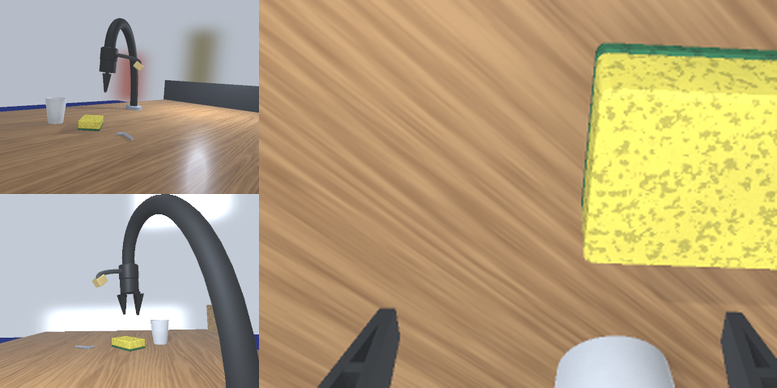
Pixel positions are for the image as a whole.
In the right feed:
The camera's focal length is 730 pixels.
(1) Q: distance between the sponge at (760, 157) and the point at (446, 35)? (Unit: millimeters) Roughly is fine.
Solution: 107 mm.
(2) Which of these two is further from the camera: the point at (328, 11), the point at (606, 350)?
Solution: The point at (606, 350).
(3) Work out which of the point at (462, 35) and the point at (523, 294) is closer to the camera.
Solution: The point at (462, 35).
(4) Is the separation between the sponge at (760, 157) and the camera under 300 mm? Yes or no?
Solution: Yes.
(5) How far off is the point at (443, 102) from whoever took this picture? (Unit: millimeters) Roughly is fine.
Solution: 252 mm.
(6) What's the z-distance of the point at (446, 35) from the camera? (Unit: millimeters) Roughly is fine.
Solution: 235 mm.
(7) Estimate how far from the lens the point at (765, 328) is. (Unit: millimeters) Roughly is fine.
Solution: 320 mm.
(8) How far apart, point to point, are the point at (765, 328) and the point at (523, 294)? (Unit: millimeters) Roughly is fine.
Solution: 108 mm.
